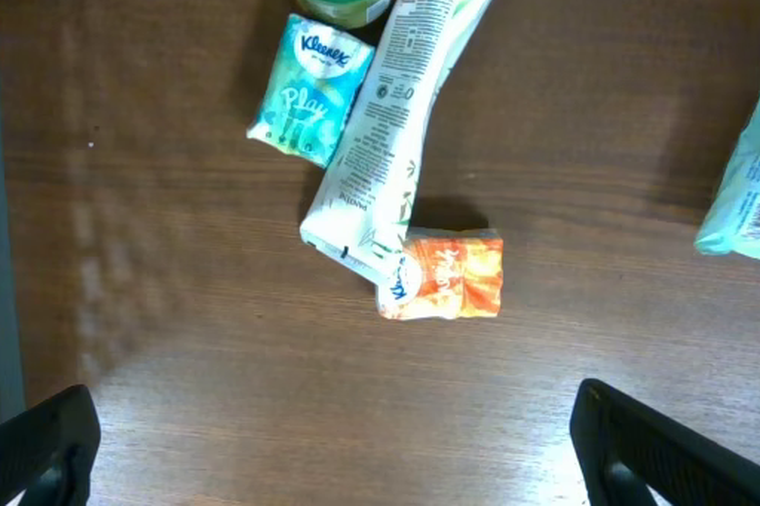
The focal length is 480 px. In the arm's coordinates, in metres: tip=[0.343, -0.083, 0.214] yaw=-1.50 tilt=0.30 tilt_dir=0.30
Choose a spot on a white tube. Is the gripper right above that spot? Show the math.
White tube: pixel (355, 224)
Where the gripper would land: (359, 246)
Error right in the image ≈ -0.002 m
Error up in the image ≈ 0.012 m
Image right, in the arm's axes = (cos(yaw), sin(yaw)) = (cos(-1.50), sin(-1.50)) = (0.071, -0.997)
Image up, in the arm's axes = (-sin(yaw), cos(yaw)) = (0.997, 0.071)
Move = error right · image right + error up · image up = -0.002 · (0.071, -0.997) + 0.012 · (0.997, 0.071) = (0.012, 0.003) m
Goal = tip + move = (0.343, -0.083) + (0.012, 0.003) = (0.355, -0.080) m
Length of the move = √(0.012² + 0.003²) = 0.012 m
Lined up (within 0.02 m)? 0.012 < 0.02, so yes
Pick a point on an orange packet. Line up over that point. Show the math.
Orange packet: pixel (447, 284)
Where the gripper would land: (359, 246)
Error right in the image ≈ 0.053 m
Error up in the image ≈ -0.024 m
Image right, in the arm's axes = (cos(yaw), sin(yaw)) = (cos(-1.50), sin(-1.50)) = (0.071, -0.997)
Image up, in the arm's axes = (-sin(yaw), cos(yaw)) = (0.997, 0.071)
Move = error right · image right + error up · image up = 0.053 · (0.071, -0.997) + (-0.024) · (0.997, 0.071) = (-0.020, -0.055) m
Goal = tip + move = (0.343, -0.083) + (-0.020, -0.055) = (0.323, -0.138) m
Length of the move = √((-0.020)² + (-0.055)²) = 0.059 m
Lined up before the move (within 0.02 m)? 0.059 ≥ 0.02, so no
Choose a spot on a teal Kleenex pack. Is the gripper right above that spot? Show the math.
Teal Kleenex pack: pixel (322, 61)
Where the gripper would land: (359, 246)
Error right in the image ≈ -0.023 m
Error up in the image ≈ 0.104 m
Image right, in the arm's axes = (cos(yaw), sin(yaw)) = (cos(-1.50), sin(-1.50)) = (0.071, -0.997)
Image up, in the arm's axes = (-sin(yaw), cos(yaw)) = (0.997, 0.071)
Move = error right · image right + error up · image up = -0.023 · (0.071, -0.997) + 0.104 · (0.997, 0.071) = (0.102, 0.030) m
Goal = tip + move = (0.343, -0.083) + (0.102, 0.030) = (0.445, -0.053) m
Length of the move = √(0.102² + 0.030²) = 0.106 m
Lined up (within 0.02 m)? 0.106 ≥ 0.02, so no
